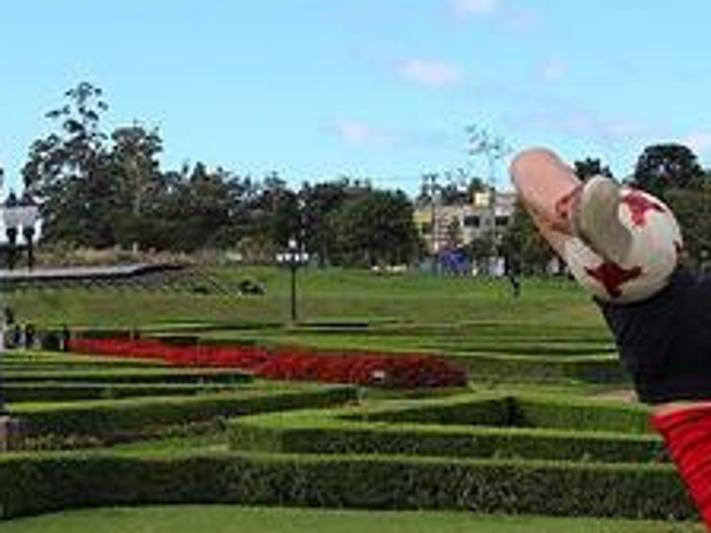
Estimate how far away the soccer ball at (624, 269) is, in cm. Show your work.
Edges: (584, 289), (671, 210)
Actual span ~ 26.8 cm
Apparent span = sqrt((671 - 584)**2 + (289 - 210)**2) = 118 px
Focal length ~ 2080 px
Depth = focal length * actual span / apparent span = 2080 * 26.8 / 118 = 472.4 cm
